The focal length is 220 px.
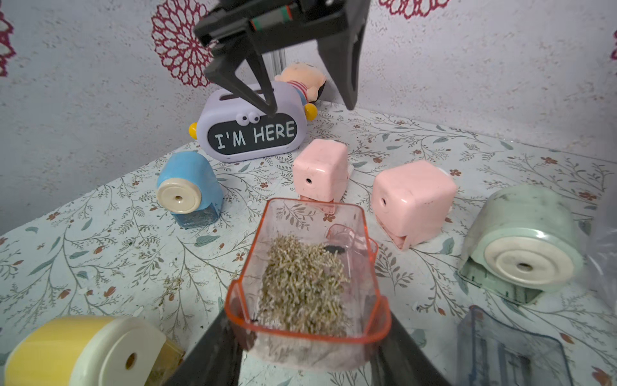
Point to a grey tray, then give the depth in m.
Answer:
[508,348], 0.177 m

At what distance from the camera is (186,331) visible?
0.694 feet

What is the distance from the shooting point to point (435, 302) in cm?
20.9

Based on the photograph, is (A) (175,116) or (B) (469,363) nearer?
(B) (469,363)

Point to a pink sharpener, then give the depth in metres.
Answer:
(320, 170), 0.251 metres

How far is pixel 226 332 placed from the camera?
0.268 feet

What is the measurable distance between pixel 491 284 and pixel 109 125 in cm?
66.7

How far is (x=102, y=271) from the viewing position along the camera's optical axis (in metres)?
0.270

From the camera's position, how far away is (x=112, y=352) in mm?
131

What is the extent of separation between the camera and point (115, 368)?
13.1 cm

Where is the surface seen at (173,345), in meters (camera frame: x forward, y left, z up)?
(0.185, 0.114, -0.125)

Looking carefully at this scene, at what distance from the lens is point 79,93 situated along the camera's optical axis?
15.74 inches

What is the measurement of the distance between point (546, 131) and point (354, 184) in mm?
367

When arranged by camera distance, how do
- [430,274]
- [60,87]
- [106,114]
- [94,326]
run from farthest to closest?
1. [106,114]
2. [60,87]
3. [430,274]
4. [94,326]

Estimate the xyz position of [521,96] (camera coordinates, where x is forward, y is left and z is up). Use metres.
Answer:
(0.385, -0.386, 0.154)

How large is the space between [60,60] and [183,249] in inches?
15.37

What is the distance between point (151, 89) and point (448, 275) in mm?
626

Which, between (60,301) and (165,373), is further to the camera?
(60,301)

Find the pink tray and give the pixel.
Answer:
(310, 217)

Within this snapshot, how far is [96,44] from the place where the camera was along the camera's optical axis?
394 mm

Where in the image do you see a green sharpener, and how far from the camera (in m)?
(524,240), 0.154 m
